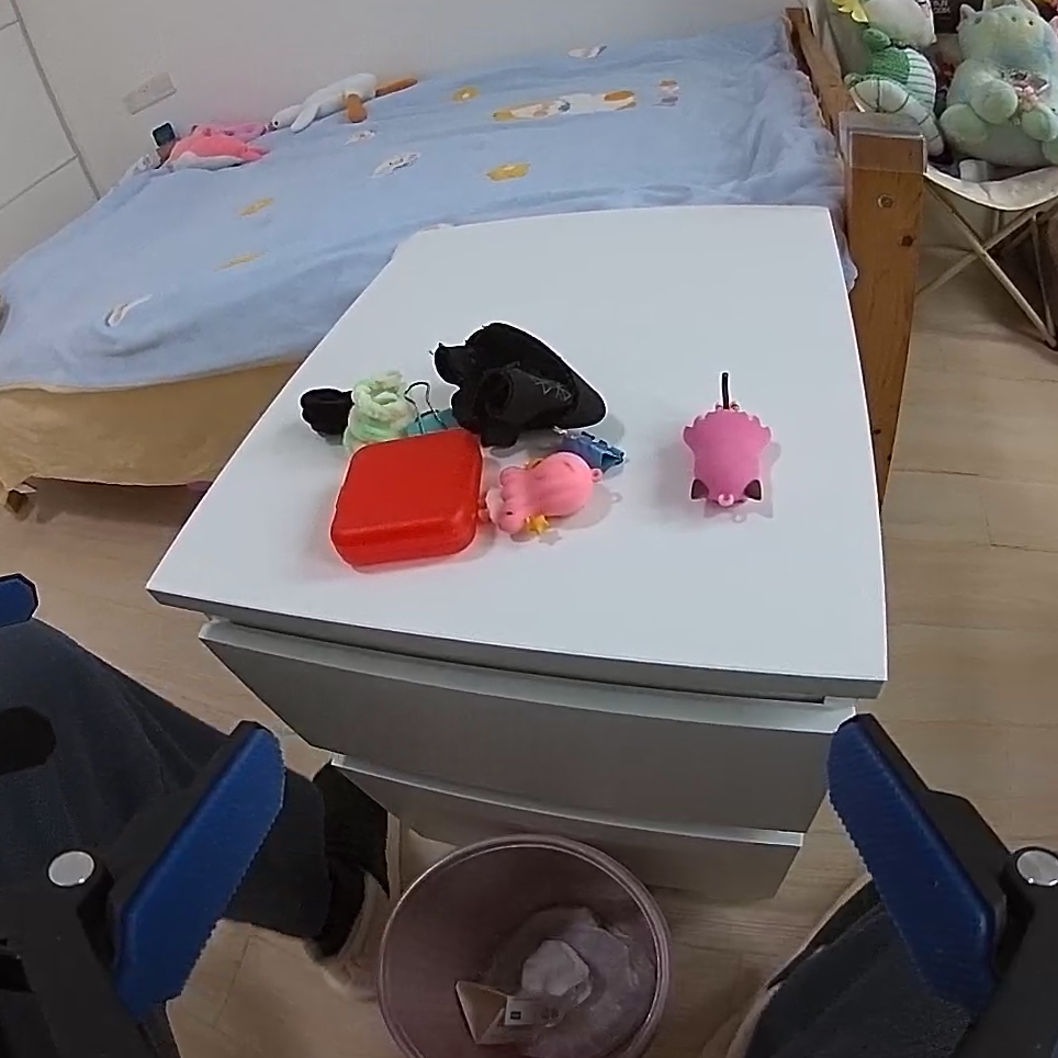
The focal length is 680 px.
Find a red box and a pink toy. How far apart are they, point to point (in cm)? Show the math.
Red box: at (413, 495), depth ≈ 28.0 cm
Pink toy: at (729, 440), depth ≈ 26.7 cm
Gap in the image plane ≈ 13.2 cm
Depth gap = 28.0 - 26.7 = 1.3 cm
Total distance = sqrt(gap in the image plane^2 + depth gap^2) = sqrt(13.2^2 + 1.3^2) = 13.3 cm
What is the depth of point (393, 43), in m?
1.38
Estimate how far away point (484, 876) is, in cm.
49.1
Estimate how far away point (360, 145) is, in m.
1.20
